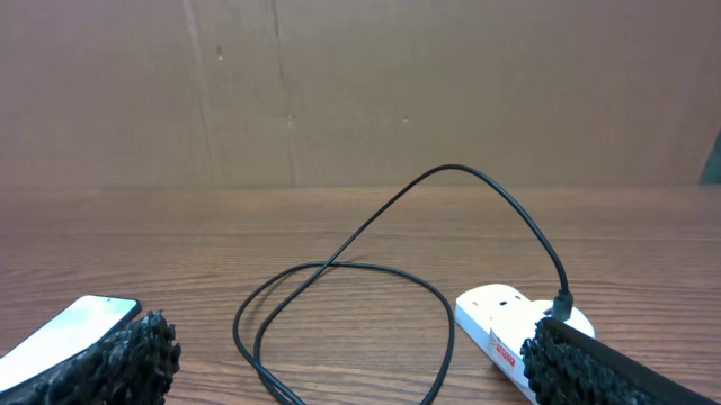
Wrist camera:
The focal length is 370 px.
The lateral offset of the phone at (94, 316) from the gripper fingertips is 26.2 centimetres to the left.
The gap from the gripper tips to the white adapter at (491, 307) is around 26.2 centimetres.
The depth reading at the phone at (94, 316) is 35.8 centimetres.
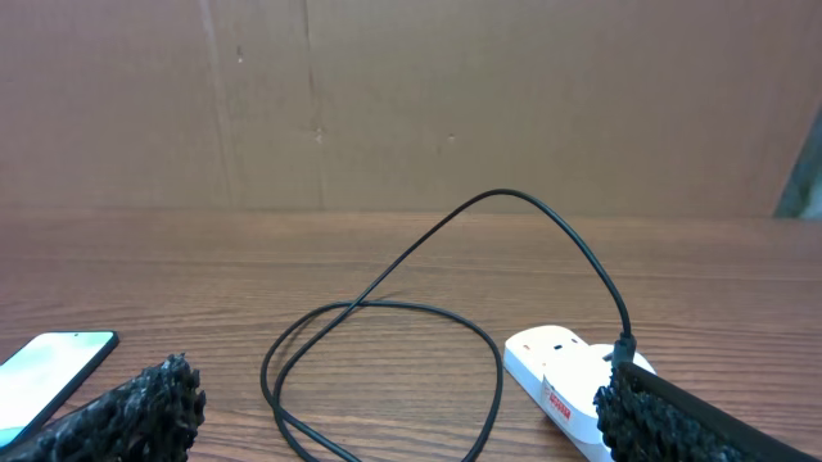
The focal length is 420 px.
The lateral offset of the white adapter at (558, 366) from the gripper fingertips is 10.0 centimetres to the right.
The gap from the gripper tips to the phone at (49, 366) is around 39.4 centimetres.
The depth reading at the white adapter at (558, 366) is 27.6 centimetres.
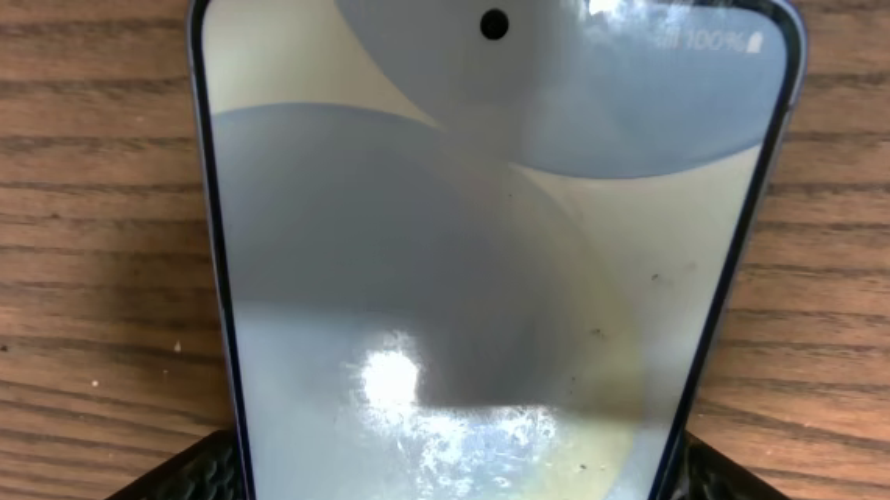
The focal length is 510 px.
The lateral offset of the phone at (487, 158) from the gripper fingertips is 0.8 centimetres to the right.
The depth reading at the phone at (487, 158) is 6.8 centimetres.
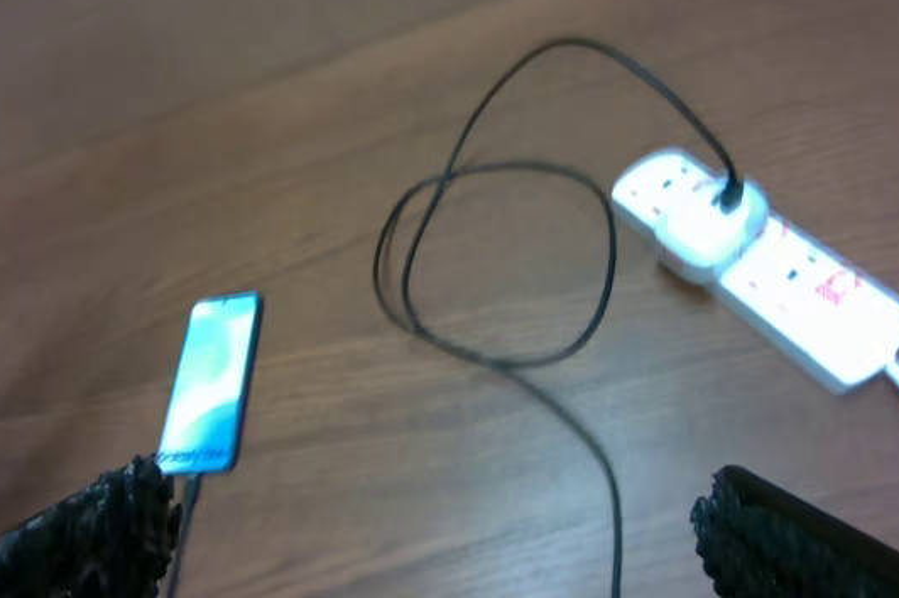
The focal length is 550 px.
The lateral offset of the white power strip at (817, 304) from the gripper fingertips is 23.0 centimetres to the right.
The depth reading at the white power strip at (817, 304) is 33.9 centimetres.
